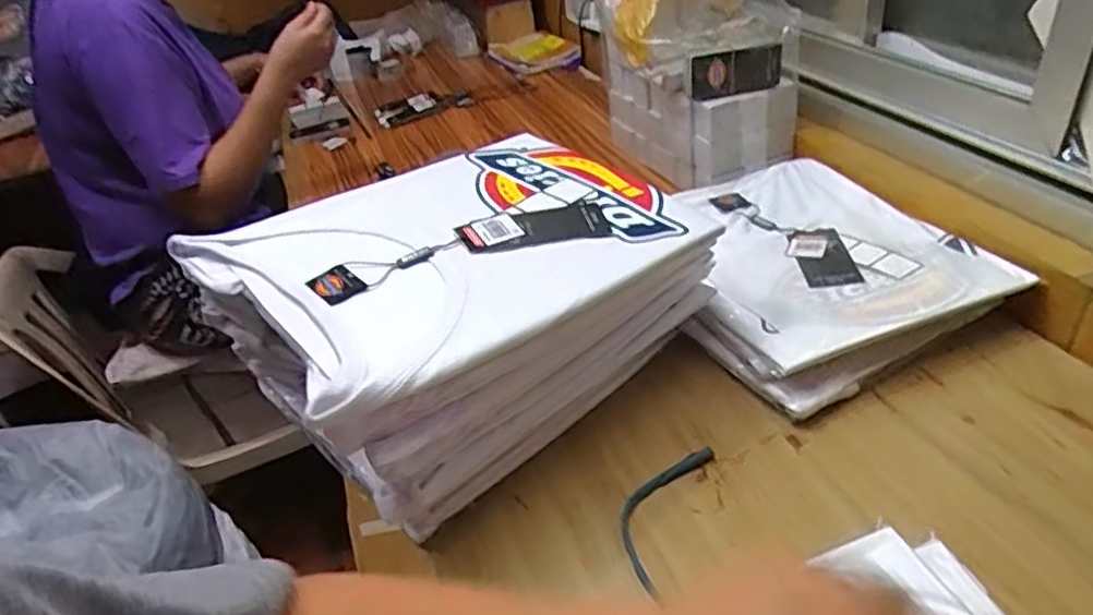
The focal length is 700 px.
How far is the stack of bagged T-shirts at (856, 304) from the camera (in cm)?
71.0
